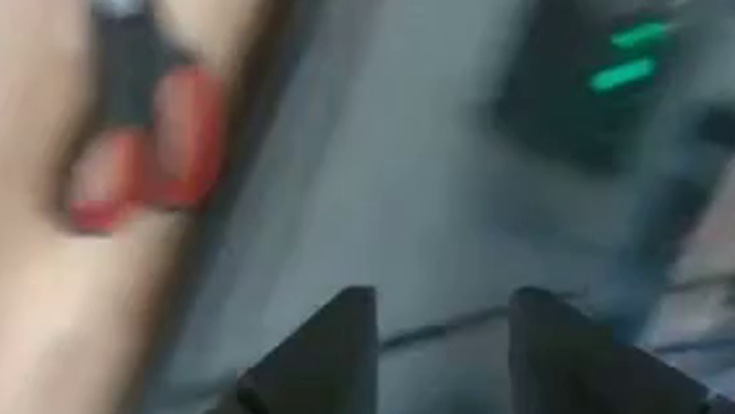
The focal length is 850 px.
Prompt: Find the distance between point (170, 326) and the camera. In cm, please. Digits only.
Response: 38.4

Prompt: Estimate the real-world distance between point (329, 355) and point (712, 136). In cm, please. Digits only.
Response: 281.4

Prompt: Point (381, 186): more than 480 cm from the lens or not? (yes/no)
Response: no

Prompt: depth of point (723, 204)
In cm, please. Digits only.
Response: 266.5

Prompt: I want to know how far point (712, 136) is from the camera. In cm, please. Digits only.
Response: 266.6

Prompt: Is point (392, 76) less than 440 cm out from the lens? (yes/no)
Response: yes

